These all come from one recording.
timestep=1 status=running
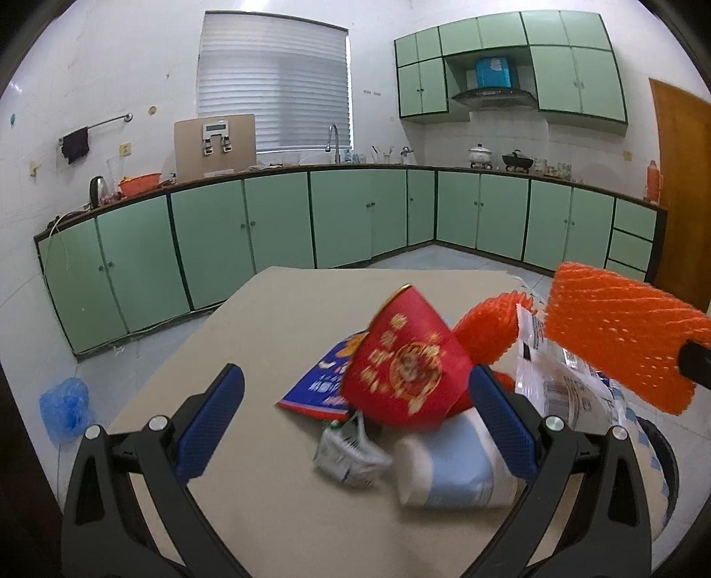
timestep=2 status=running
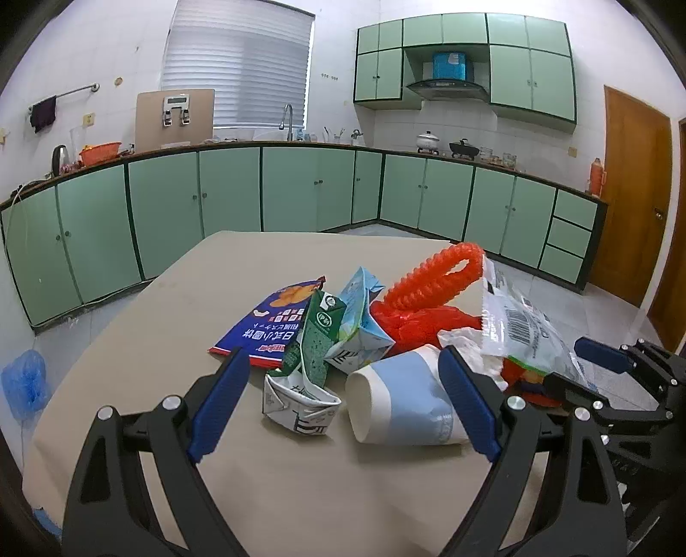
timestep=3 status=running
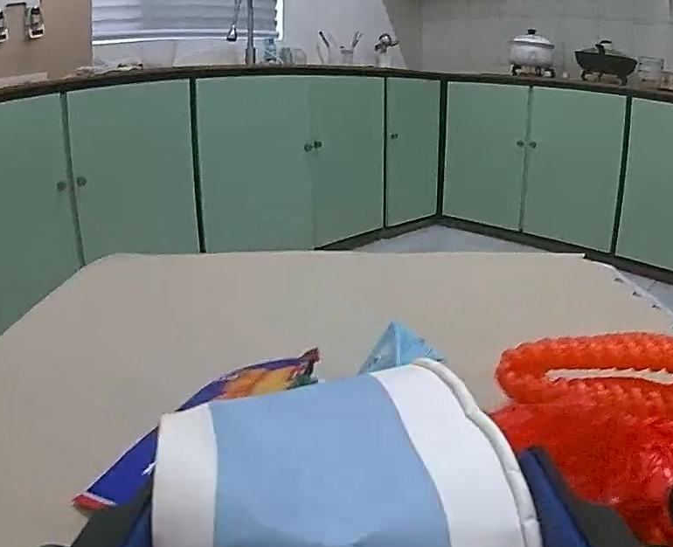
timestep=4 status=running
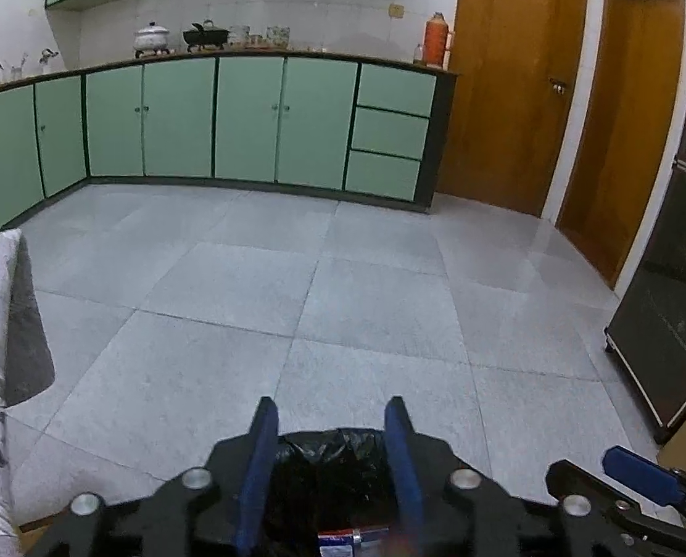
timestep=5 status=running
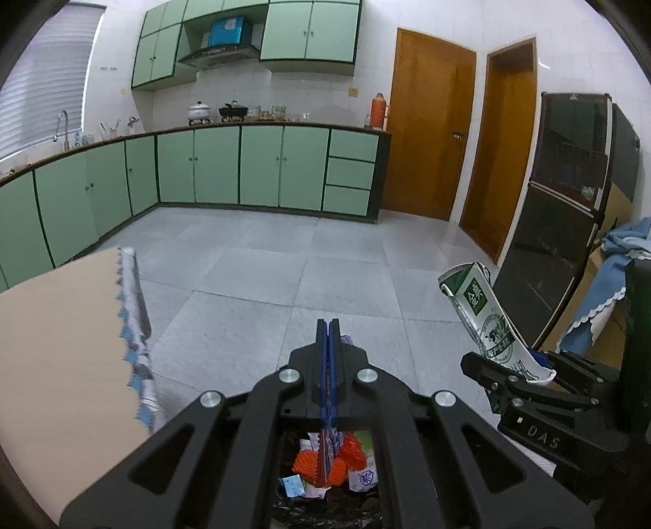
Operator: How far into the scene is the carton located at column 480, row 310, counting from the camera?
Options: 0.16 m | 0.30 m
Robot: 0.16 m
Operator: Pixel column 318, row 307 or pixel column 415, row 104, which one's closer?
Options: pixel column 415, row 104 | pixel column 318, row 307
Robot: pixel column 318, row 307
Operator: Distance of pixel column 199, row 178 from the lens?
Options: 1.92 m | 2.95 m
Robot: 1.92 m
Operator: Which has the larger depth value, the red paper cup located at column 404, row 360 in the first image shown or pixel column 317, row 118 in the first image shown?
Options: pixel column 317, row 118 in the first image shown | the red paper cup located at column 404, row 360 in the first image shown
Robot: pixel column 317, row 118 in the first image shown
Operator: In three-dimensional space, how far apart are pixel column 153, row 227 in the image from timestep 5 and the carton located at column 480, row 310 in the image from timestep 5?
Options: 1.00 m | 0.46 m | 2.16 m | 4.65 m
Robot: 2.16 m
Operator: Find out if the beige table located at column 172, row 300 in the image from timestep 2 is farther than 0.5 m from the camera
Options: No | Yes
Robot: No
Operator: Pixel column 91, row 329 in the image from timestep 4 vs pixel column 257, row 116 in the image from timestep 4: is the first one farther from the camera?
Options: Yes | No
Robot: No
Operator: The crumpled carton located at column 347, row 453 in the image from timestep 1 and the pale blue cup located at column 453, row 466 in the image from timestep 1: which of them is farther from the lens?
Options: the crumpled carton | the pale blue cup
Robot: the crumpled carton
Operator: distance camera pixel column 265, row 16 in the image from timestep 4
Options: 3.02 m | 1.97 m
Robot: 1.97 m
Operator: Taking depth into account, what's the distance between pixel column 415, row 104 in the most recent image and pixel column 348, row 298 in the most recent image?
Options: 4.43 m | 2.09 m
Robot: 2.09 m
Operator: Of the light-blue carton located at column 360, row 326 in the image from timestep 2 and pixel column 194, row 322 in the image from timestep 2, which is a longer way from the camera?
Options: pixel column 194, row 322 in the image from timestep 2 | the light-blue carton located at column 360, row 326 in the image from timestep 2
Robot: pixel column 194, row 322 in the image from timestep 2
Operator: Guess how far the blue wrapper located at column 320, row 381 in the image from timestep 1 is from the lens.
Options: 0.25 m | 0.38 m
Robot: 0.25 m
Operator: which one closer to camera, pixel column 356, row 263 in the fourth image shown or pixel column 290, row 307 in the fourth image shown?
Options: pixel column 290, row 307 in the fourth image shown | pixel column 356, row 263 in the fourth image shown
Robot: pixel column 290, row 307 in the fourth image shown
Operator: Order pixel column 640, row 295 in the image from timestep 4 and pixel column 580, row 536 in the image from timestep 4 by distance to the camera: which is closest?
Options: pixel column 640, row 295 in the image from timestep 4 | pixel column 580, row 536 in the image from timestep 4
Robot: pixel column 580, row 536 in the image from timestep 4
